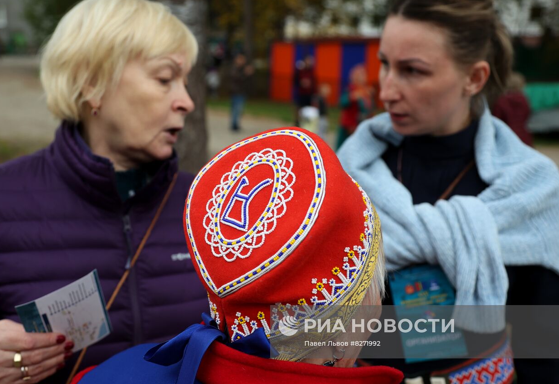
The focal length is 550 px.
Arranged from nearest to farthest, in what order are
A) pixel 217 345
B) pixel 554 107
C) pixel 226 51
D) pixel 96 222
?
pixel 217 345 < pixel 96 222 < pixel 554 107 < pixel 226 51

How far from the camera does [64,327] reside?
1629 millimetres

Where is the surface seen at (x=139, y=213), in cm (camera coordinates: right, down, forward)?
(-47, 7, 183)

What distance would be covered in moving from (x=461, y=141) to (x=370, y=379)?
1.10 m

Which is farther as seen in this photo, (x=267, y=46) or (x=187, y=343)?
(x=267, y=46)

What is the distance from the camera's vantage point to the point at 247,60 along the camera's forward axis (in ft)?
71.9

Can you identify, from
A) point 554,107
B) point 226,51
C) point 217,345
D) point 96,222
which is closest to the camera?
point 217,345

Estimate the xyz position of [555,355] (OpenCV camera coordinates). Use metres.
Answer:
(0.88, 0.52, 1.77)

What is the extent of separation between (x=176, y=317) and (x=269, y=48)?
24027 millimetres

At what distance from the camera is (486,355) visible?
5.87ft

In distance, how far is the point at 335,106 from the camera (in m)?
21.9

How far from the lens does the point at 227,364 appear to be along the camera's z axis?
3.44 ft

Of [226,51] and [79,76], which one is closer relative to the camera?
[79,76]

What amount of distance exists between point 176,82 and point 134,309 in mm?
788

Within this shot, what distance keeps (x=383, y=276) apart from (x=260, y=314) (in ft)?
1.00

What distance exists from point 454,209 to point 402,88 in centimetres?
44

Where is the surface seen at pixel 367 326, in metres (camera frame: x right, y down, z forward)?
(0.19, 0.28, 1.17)

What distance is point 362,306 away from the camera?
111 cm

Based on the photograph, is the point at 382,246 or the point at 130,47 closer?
the point at 382,246

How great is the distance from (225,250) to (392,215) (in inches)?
36.8

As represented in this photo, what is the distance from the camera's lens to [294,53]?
23.4 meters

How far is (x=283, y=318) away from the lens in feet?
3.35

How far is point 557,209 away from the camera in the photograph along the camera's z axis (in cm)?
180
